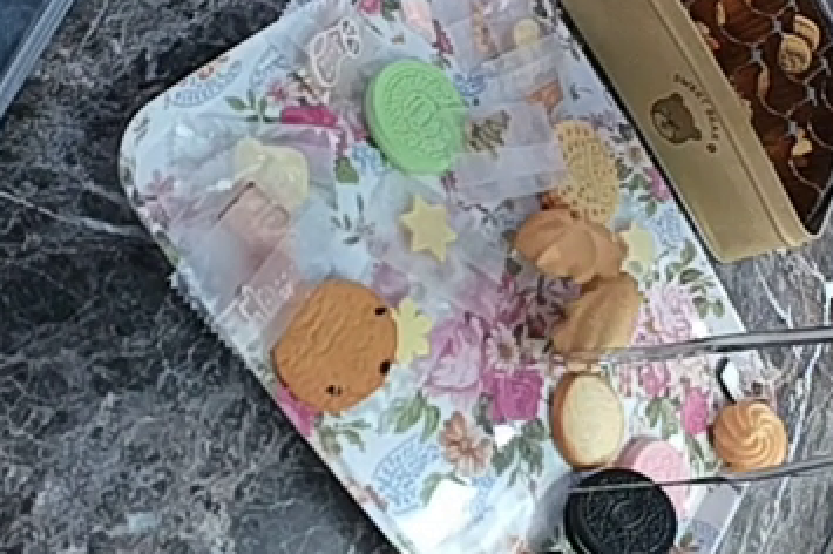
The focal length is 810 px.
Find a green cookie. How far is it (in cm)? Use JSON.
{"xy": [414, 106], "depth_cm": 29.3}
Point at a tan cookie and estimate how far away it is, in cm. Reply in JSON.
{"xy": [334, 353], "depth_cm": 25.2}
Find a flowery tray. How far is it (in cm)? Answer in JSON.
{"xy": [449, 461], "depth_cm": 27.4}
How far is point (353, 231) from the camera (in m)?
0.276
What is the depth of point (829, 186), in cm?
37.7
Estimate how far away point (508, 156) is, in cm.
30.3
